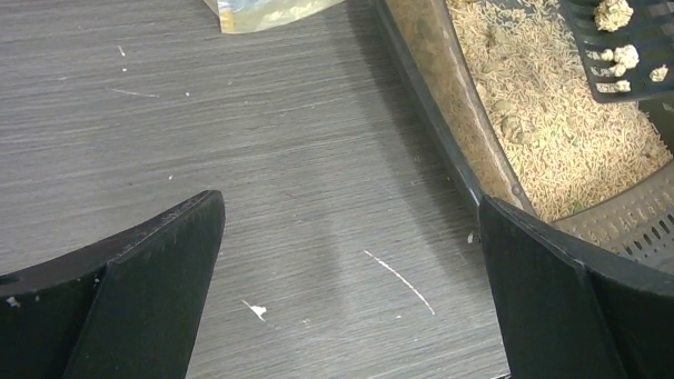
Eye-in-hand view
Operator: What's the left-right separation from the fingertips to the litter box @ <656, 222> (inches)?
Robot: Right 9.3in
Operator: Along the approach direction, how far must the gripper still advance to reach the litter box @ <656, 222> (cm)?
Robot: 9.0cm
